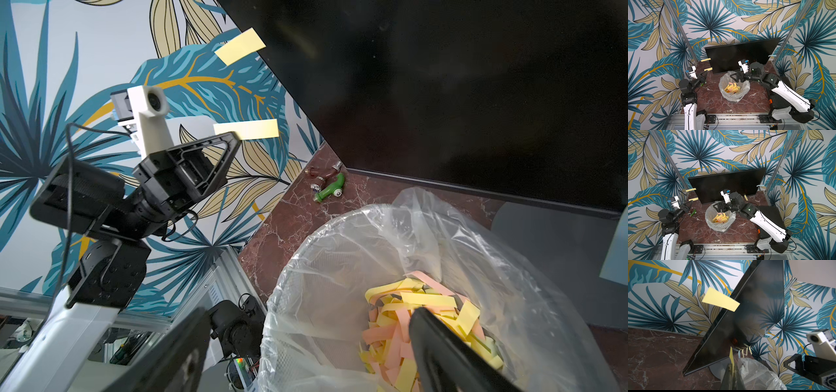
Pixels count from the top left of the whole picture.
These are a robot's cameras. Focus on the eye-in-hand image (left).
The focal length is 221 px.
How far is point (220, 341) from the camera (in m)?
0.402
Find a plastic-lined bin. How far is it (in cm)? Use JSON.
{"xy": [288, 270], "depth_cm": 24.7}
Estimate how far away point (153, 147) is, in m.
0.259
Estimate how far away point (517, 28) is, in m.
0.121
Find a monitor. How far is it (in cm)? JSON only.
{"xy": [441, 84], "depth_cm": 17.0}
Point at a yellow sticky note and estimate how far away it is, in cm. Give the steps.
Pixel: (246, 130)
Opposite edges: (215, 132), (278, 128)
Apparent span = sqrt((278 - 215)^2 + (132 - 128)^2) = 63 px
Real span: about 7.7 cm
Depth = focal length * real span / apparent span = 221 * 7.7 / 63 = 27.0 cm
